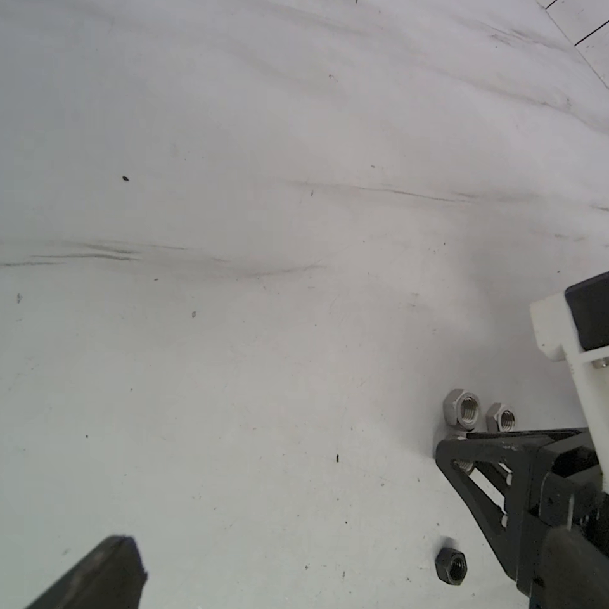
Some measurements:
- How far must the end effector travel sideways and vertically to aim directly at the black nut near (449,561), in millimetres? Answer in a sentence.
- To face the black nut near (449,561) head-on, the hand should translate 81 mm to the right and 168 mm down.
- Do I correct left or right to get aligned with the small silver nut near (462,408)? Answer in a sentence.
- Relative to my fingers, the small silver nut near (462,408) is on my right.
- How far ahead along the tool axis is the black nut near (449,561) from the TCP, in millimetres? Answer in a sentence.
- Depth-wise, along the approach, the black nut near (449,561) lies in front of the fingers by 110 mm.
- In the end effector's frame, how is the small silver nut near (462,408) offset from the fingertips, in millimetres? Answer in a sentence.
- In the tool frame, the offset from the fingertips to the small silver nut near (462,408) is 98 mm to the right, 105 mm down and 173 mm forward.
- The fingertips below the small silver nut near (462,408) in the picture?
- Yes.
